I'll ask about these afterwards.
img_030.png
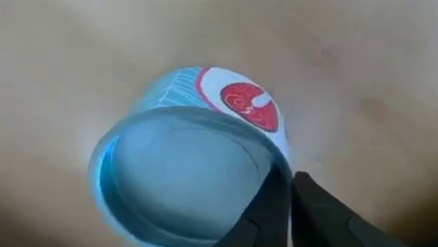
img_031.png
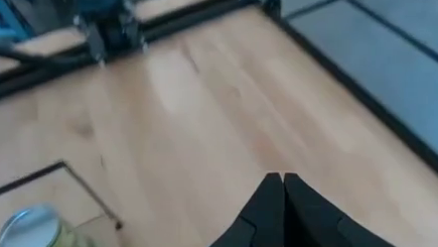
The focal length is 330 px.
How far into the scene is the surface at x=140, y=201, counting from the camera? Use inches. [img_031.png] 22.2 inches
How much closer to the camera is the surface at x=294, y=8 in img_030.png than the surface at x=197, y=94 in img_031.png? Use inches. 23.9 inches
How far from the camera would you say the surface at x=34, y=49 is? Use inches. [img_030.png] 4.7 inches
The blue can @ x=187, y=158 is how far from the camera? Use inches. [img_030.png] 4.6 inches
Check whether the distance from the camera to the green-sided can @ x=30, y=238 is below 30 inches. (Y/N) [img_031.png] Y
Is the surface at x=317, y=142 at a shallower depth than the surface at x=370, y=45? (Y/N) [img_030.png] N
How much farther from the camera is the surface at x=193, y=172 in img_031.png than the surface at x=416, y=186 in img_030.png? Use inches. 18.0 inches
